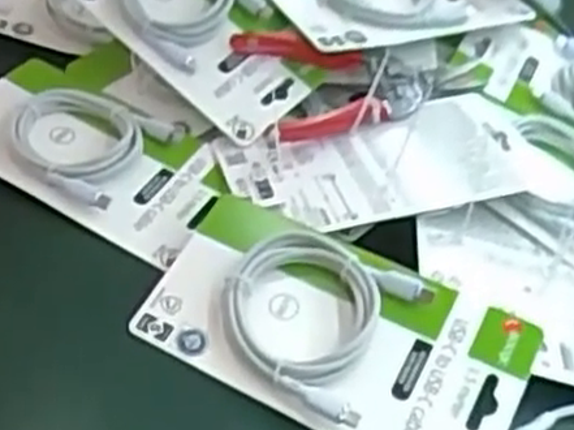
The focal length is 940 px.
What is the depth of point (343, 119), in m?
0.578
